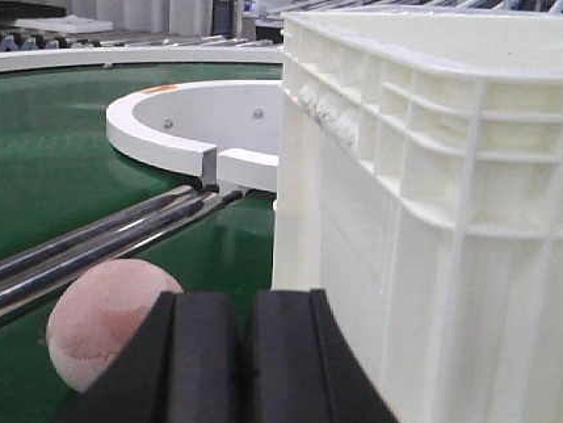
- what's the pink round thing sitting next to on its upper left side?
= the shiny metal rods
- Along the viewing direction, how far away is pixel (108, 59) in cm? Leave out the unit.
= 151.7
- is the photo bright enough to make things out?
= yeah, it's lit well enough to see the main objects clearly, though the gripper looks quite dark.
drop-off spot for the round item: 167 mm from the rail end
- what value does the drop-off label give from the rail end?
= the label says 167 mm from the rail end.
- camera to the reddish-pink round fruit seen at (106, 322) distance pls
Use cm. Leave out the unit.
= 35.9
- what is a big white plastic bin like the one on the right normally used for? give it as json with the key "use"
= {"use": "holding or carrying things"}
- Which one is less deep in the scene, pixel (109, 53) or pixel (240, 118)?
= pixel (240, 118)
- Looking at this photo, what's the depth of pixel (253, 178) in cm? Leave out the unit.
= 74.2
